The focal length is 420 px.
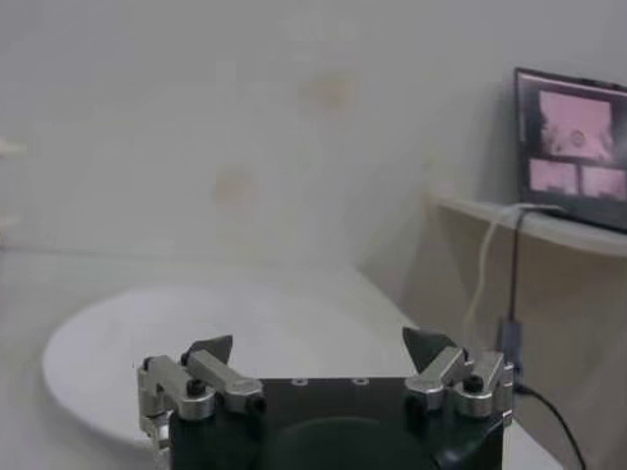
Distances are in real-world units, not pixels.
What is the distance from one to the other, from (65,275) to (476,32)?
2.648 ft

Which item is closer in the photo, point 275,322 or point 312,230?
point 275,322

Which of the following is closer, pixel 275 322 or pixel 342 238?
pixel 275 322

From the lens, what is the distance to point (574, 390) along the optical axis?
90.3cm

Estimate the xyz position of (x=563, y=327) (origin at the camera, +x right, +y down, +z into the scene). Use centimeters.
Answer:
(51.3, 19.0, 87.0)

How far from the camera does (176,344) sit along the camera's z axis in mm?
434

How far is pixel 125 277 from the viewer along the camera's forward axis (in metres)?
0.617

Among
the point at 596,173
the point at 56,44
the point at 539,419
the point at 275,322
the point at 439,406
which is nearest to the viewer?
the point at 439,406

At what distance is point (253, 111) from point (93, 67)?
263 mm

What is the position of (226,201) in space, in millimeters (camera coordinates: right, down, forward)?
(-153, -59, 735)

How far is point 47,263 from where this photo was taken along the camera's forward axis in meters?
0.631

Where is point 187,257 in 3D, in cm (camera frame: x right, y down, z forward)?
(-22.4, 4.0, 73.5)

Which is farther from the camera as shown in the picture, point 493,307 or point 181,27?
point 493,307

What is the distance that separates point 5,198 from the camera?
0.664 m

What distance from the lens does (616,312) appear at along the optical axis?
886 mm

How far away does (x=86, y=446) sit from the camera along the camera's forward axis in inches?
11.26

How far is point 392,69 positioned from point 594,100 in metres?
0.394

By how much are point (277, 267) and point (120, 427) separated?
498mm

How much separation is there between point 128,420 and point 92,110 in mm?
556

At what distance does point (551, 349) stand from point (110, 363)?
851 mm

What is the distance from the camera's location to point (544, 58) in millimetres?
819

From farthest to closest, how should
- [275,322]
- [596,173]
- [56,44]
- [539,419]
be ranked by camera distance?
[539,419]
[596,173]
[56,44]
[275,322]

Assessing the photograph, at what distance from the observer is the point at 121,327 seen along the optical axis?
434mm
